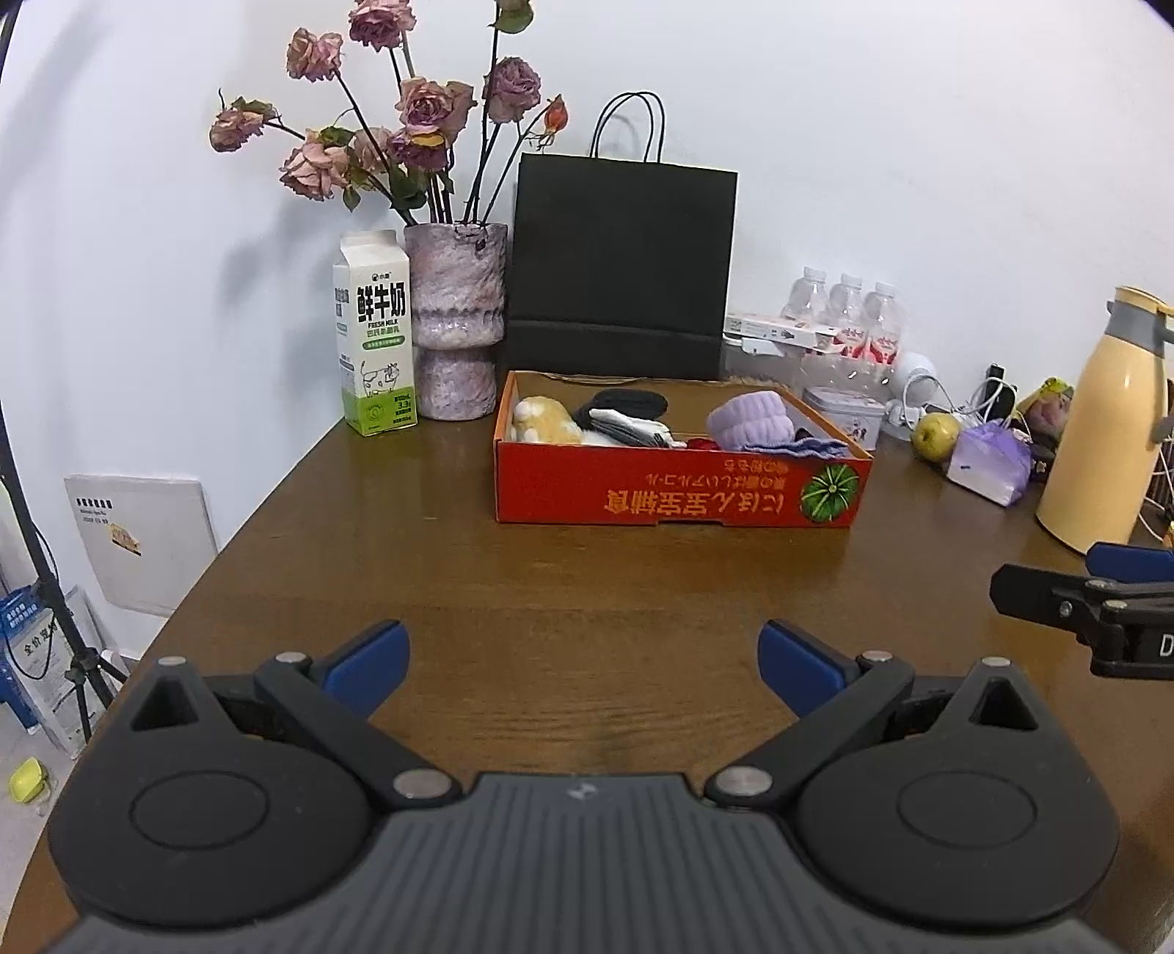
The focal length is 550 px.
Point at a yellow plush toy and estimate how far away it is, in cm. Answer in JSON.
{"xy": [540, 419], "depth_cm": 49.3}
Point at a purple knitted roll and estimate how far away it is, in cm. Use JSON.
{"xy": [748, 419], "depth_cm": 48.4}
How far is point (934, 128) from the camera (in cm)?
58.1
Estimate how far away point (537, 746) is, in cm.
25.0
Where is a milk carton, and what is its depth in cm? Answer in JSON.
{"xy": [373, 296], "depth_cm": 53.9}
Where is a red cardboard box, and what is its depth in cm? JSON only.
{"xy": [540, 481], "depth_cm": 42.3}
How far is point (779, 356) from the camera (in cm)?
63.3
